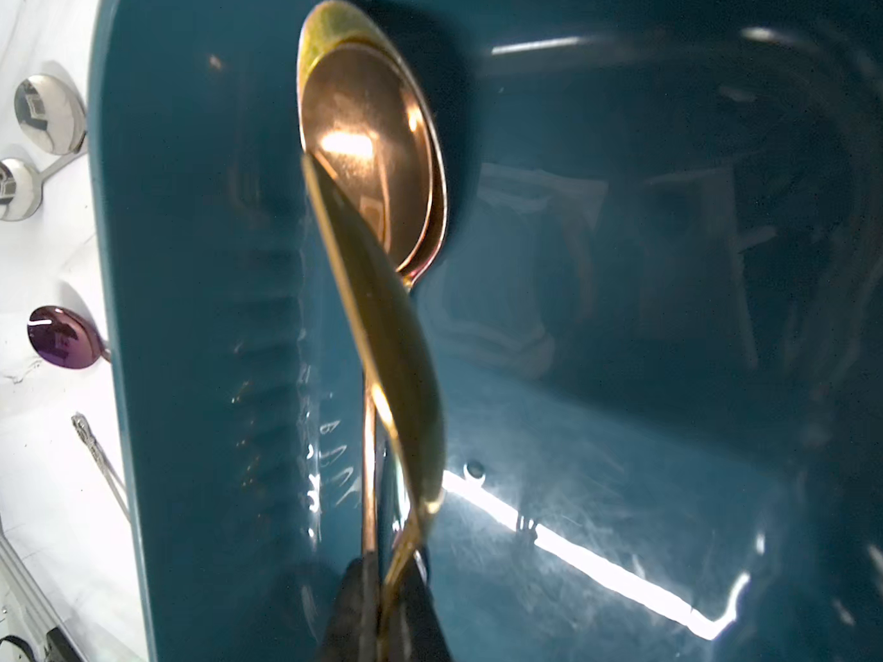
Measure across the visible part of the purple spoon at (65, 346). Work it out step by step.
Actual size ≈ 3.4 cm
Opposite edges: (57, 365), (80, 316)
Apparent size = √((80 - 57)² + (365 - 316)²) = 54 px
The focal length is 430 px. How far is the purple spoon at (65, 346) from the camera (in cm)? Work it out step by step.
Depth = focal length · actual size / apparent size = 430 · 3.4 / 54 = 27.1 cm
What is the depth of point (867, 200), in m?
0.075
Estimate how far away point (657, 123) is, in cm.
8.9
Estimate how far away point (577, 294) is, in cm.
10.5
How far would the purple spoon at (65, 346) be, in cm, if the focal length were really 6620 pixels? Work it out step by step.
Depth = focal length · actual size / apparent size = 6620 · 3.4 / 54 = 416.8 cm
